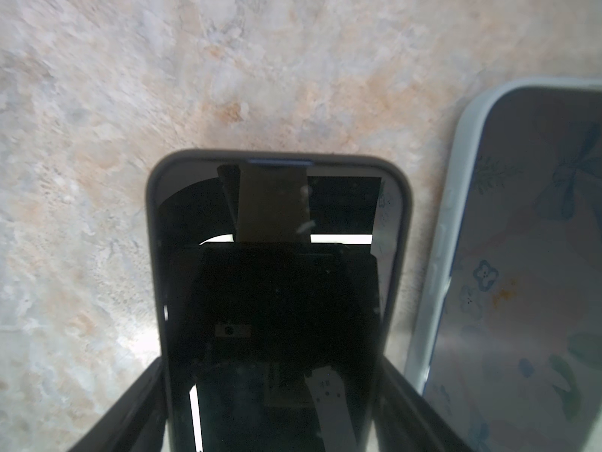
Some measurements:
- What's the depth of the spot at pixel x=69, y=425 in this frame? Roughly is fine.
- 11 cm, roughly.
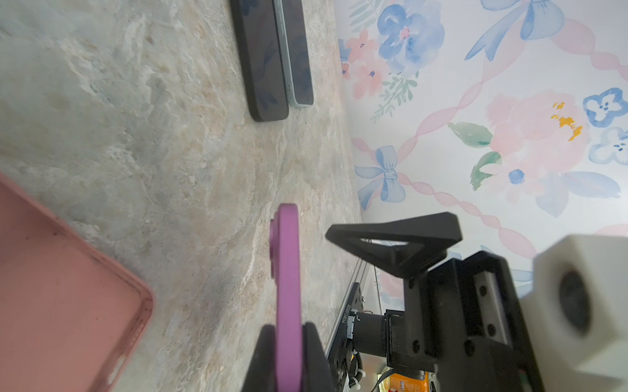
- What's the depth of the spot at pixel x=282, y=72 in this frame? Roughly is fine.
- 31 cm, roughly.
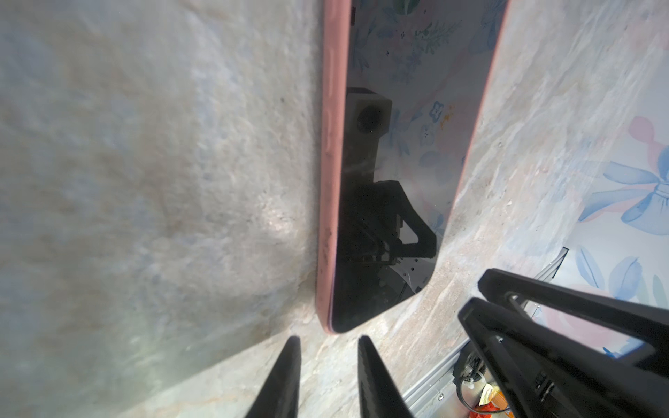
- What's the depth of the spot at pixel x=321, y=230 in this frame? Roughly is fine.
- 9 cm, roughly.
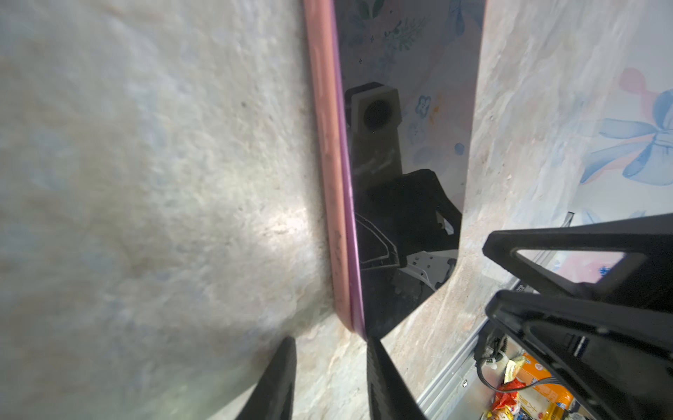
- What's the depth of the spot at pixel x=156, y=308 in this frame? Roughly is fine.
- 6 cm, roughly.
